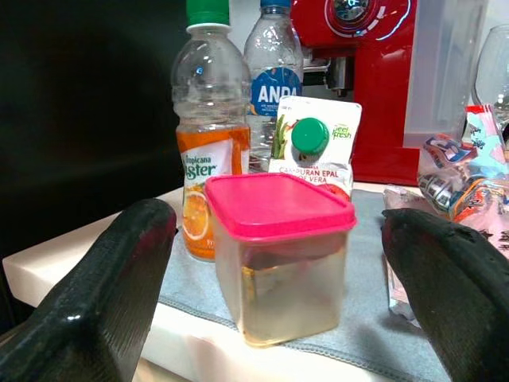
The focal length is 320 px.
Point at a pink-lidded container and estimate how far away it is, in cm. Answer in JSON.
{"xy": [278, 259], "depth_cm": 15.7}
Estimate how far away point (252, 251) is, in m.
0.154
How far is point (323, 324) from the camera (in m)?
0.173
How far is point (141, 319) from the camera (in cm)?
7.4
